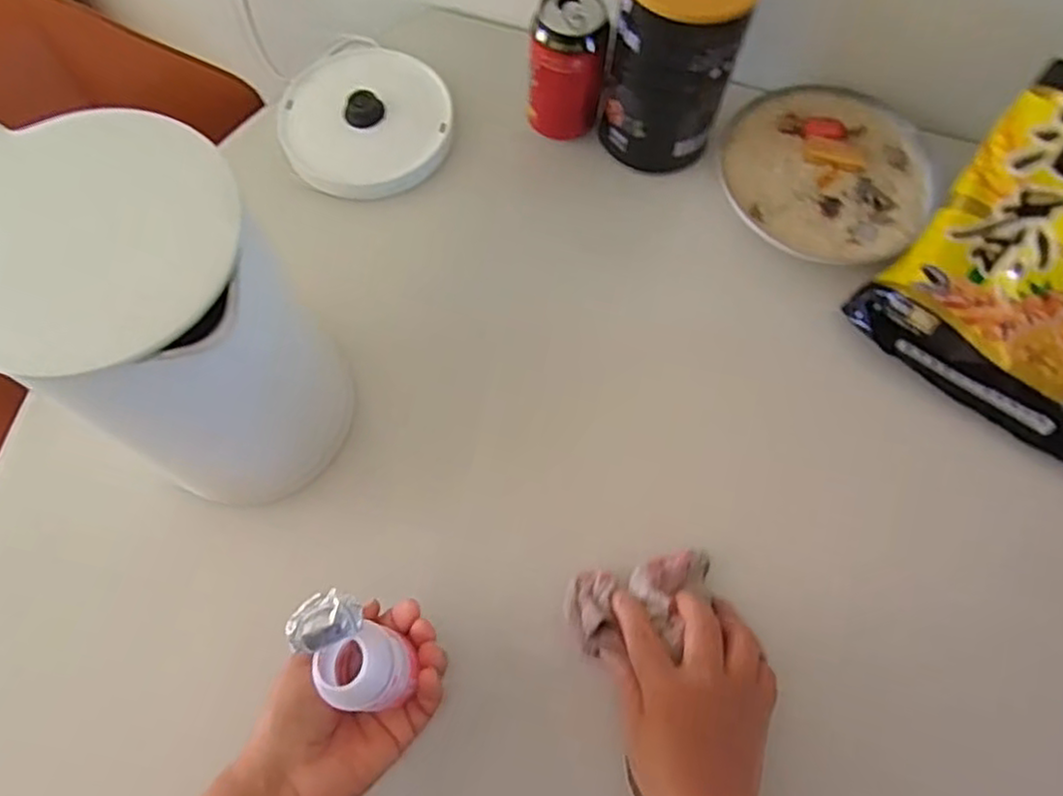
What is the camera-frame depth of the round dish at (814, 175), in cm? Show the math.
Edges: (719, 175), (934, 175)
Physical size across the line of sight ≈ 17.9 cm
Size in pixels = 934 - 719 = 215 px
Focal length ≈ 690 px
Depth = focal length * physical size / size in pixels = 690 * 17.9 / 215 = 57.4 cm
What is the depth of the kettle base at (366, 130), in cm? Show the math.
Edges: (276, 120), (454, 120)
Physical size across the line of sight ≈ 15.9 cm
Size in pixels = 454 - 276 = 178 px
Depth = focal length * physical size / size in pixels = 690 * 15.9 / 178 = 61.6 cm
